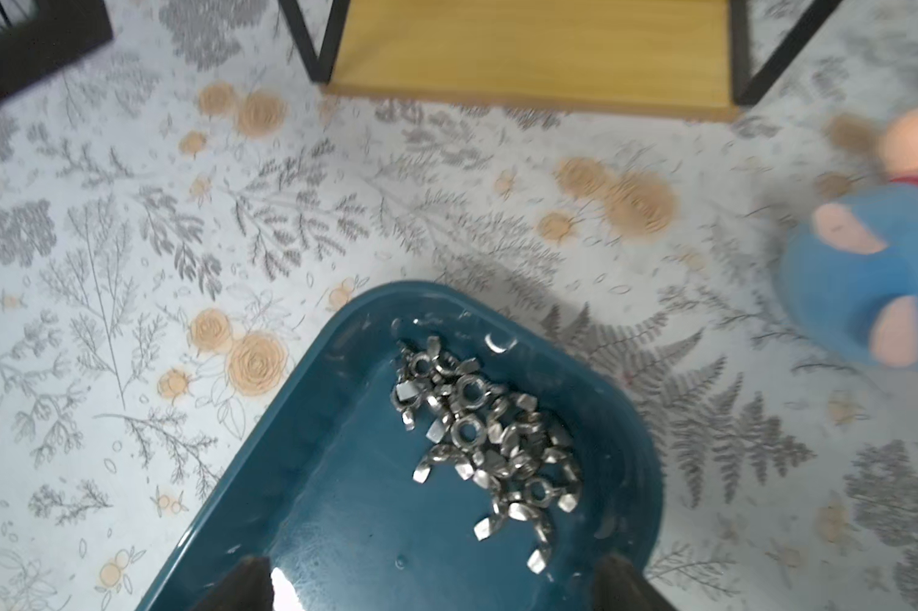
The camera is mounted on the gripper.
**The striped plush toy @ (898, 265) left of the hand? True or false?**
false

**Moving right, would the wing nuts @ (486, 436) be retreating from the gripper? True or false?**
true

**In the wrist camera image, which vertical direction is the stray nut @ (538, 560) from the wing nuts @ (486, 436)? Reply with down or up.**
down

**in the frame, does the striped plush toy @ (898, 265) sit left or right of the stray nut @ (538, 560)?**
right

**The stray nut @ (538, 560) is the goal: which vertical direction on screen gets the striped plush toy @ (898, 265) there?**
down

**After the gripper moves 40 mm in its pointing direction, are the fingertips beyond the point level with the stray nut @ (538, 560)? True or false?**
false

